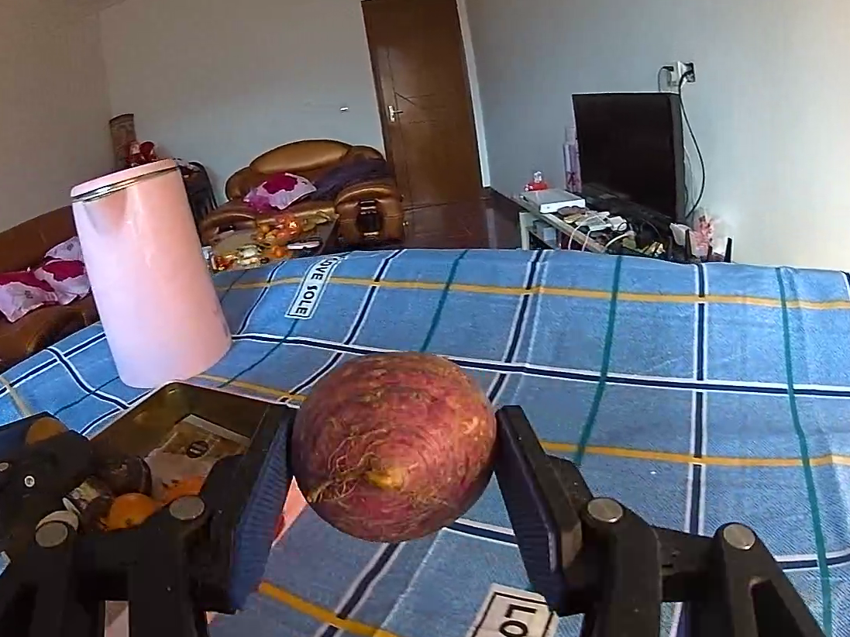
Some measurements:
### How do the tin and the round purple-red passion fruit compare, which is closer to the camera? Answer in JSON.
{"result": "round purple-red passion fruit"}

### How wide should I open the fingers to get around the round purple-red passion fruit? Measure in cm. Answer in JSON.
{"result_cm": 4.5}

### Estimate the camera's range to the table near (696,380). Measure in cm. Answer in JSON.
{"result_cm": 29.6}

